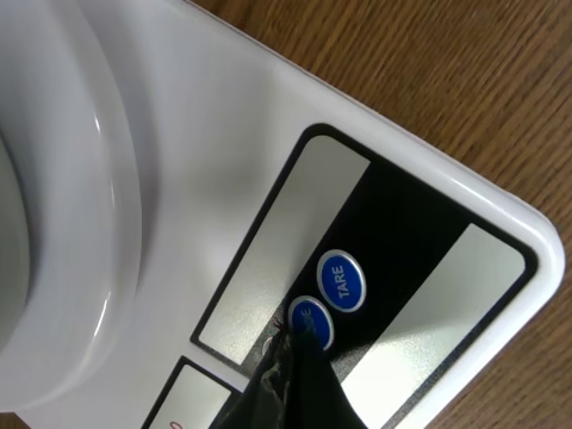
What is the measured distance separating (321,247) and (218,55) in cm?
4.9

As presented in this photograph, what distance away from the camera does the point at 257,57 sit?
0.09 m

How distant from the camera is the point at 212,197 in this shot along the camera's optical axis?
94 mm

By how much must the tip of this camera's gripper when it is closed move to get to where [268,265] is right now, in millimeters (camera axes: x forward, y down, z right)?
(-1, -22, -8)

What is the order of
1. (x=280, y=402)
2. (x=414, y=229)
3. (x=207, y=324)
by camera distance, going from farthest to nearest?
1. (x=207, y=324)
2. (x=414, y=229)
3. (x=280, y=402)

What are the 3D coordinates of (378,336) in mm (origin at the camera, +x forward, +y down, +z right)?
(90, 29, 22)

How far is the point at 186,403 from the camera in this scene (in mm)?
114

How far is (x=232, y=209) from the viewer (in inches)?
3.68

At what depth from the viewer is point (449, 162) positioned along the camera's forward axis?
0.08m

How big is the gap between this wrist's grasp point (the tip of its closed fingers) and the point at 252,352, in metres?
0.01

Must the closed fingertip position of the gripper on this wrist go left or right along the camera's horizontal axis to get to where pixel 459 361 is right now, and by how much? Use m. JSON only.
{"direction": "right", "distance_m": 0.036}

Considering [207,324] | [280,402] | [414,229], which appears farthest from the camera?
[207,324]

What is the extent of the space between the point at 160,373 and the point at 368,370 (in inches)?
2.39

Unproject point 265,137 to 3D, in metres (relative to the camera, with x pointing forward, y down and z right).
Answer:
(0.087, -0.017, -0.005)

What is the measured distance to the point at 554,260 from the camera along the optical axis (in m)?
0.07

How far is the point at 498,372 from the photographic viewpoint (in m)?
0.10

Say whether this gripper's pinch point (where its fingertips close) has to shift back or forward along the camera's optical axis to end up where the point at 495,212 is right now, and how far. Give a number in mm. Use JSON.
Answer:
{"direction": "back", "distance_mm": 19}

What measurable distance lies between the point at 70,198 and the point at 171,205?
2.2 centimetres

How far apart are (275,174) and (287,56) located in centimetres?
3.6

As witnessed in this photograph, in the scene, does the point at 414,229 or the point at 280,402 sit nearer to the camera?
the point at 280,402

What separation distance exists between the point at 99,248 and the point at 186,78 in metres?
0.05

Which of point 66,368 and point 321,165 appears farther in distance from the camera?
point 66,368

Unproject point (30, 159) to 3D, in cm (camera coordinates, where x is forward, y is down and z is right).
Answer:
(9.0, -1.3, -5.8)

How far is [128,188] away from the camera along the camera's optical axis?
9.6 cm

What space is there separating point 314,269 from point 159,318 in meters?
0.05

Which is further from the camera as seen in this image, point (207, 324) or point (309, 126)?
point (207, 324)

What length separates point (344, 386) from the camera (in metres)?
0.10
